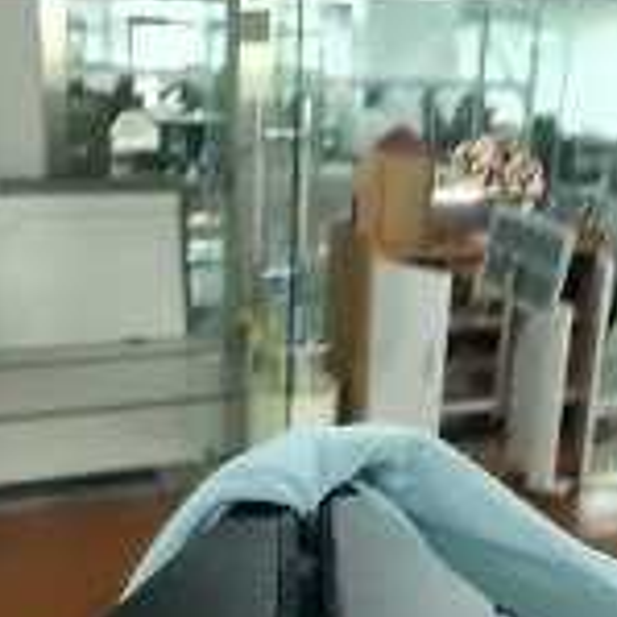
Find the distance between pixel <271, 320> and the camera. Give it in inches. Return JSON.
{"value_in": 92.2}

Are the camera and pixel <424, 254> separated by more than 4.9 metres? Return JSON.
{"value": false}

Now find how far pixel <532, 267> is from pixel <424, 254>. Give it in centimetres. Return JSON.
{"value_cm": 47.0}

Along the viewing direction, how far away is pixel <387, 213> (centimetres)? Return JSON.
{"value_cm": 247.4}

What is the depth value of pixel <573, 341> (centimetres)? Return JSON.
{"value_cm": 275.2}

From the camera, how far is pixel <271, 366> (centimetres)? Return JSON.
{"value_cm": 235.9}

